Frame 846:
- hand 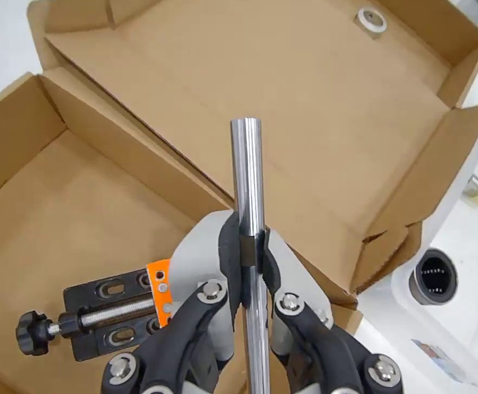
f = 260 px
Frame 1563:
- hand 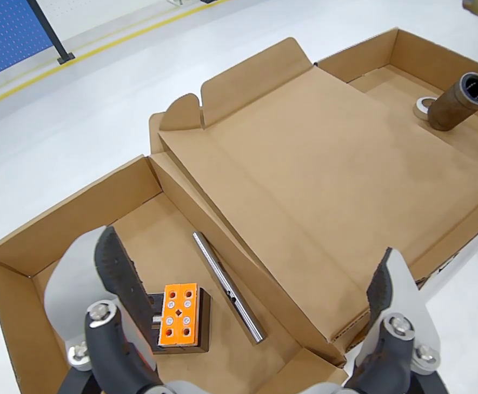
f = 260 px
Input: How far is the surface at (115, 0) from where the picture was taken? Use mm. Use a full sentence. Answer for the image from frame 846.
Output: Relative to the camera, the surface at (115, 0) sits at a depth of 253 mm.
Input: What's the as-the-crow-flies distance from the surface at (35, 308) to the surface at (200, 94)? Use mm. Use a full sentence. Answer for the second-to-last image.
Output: The distance of the surface at (35, 308) from the surface at (200, 94) is about 234 mm.
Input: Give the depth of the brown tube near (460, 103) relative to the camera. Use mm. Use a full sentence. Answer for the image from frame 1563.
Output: Measured from the camera, the brown tube near (460, 103) is 355 mm away.
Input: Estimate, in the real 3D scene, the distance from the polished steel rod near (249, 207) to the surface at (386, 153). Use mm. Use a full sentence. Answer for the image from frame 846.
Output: The polished steel rod near (249, 207) and the surface at (386, 153) are 201 mm apart.
